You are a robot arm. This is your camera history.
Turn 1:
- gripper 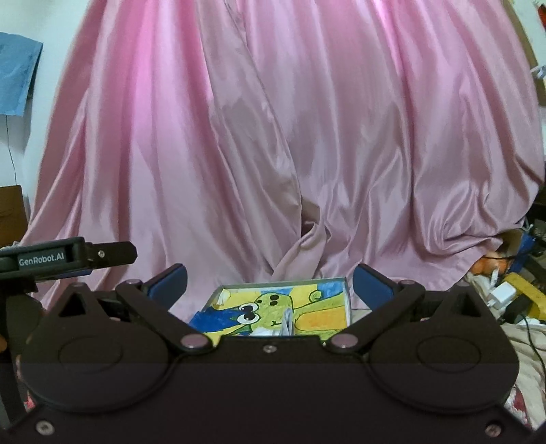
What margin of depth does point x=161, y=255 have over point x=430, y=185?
roughly 91 mm
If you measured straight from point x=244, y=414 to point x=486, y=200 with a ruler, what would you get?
roughly 735 mm
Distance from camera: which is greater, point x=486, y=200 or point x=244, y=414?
point x=486, y=200
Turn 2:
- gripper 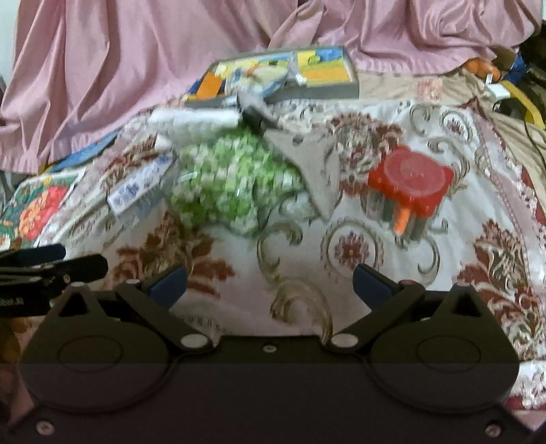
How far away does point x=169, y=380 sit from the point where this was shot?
roughly 44 mm
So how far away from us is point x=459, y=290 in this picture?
roughly 73 mm
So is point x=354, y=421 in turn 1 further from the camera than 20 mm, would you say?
yes
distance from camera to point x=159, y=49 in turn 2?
roughly 511 mm
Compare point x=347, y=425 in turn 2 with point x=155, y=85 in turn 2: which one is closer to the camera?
point x=347, y=425 in turn 2
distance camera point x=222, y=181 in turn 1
roughly 642 mm
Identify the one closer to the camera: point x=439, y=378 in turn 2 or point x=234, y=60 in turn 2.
point x=439, y=378 in turn 2
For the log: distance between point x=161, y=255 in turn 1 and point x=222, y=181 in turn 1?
roughly 267 mm
